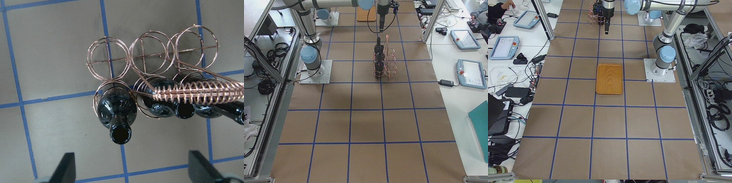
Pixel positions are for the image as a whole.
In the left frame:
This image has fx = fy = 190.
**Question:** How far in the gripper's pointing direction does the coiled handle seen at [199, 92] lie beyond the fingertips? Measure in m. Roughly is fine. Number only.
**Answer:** 0.01

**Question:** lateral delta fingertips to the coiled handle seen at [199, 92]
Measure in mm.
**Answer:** right: 61

